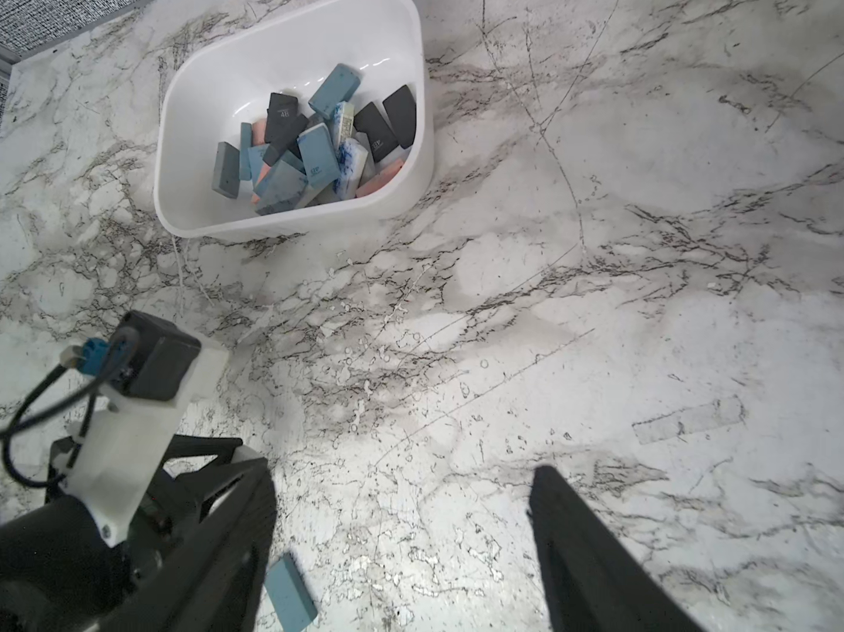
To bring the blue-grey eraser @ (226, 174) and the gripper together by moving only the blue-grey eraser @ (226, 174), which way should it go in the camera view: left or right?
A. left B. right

B.

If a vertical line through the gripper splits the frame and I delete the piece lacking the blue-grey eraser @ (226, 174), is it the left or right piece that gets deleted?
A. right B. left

A.

